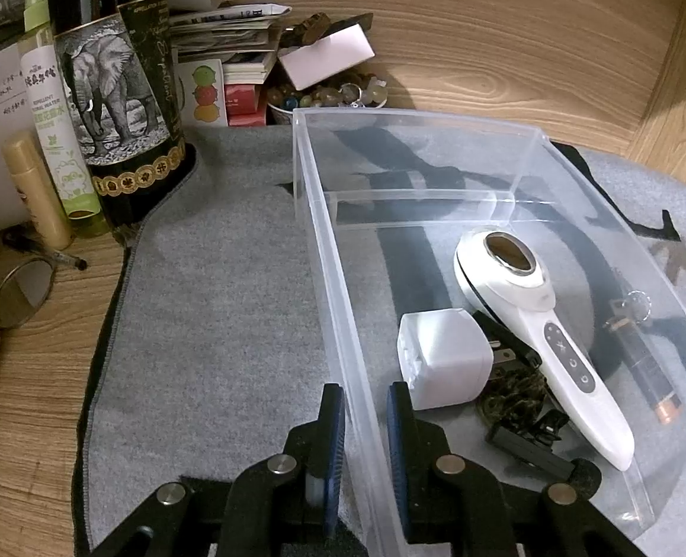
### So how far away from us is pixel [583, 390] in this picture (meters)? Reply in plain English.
Pixel [583, 390] is at a depth of 0.142 m.

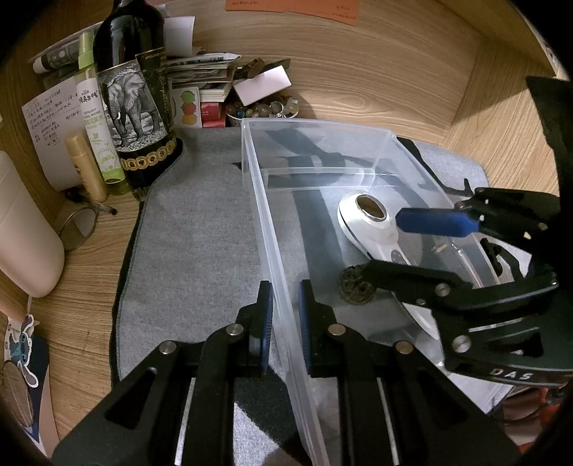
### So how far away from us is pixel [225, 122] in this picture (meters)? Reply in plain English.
Pixel [225, 122] is at a depth of 0.266 m.

